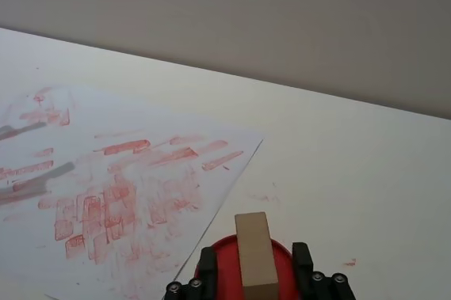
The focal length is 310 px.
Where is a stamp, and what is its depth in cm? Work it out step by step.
Location: (257, 260)
Edge pixels: (240, 263), (275, 259)
Span in pixels = sqrt((275 - 240)^2 + (263 - 259)^2) = 35 px
Physical span: about 1.7 cm
Distance from the camera = focal length * physical span / span in pixels = 310 * 1.7 / 35 = 15.1 cm
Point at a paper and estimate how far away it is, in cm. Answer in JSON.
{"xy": [112, 193], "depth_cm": 24.7}
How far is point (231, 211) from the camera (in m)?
0.235
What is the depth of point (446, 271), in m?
0.200
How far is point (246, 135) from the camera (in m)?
0.300
